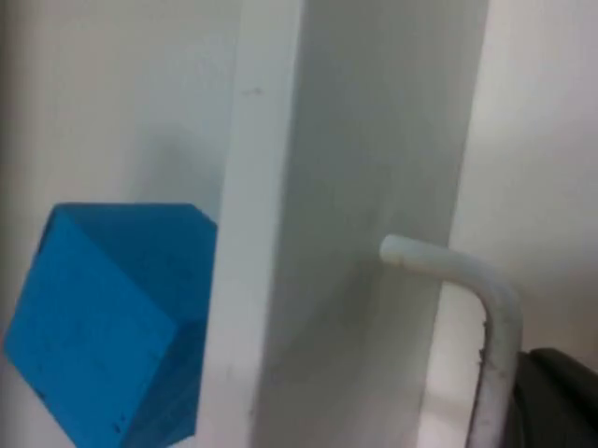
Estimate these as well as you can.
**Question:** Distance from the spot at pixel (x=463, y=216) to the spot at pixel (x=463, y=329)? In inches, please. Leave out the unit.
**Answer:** 1.1

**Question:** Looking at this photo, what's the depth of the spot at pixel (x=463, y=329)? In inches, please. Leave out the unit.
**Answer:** 5.4

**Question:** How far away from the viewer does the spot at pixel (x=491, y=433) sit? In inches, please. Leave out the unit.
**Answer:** 4.0

